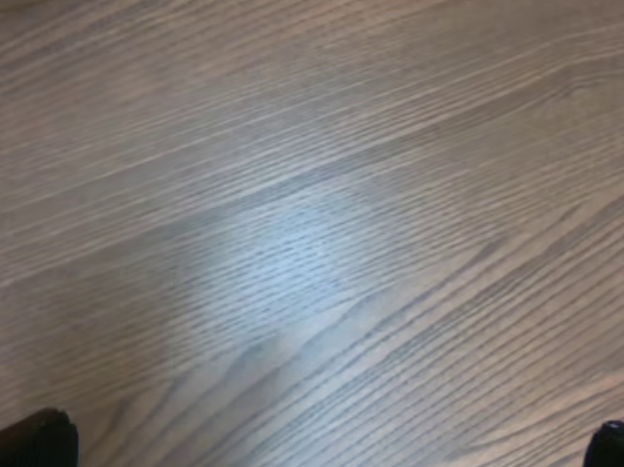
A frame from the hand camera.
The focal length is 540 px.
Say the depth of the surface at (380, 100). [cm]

About 38.5 centimeters.

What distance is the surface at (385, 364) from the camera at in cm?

About 35.6 centimeters.

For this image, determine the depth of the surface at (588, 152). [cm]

About 40.7 centimeters.

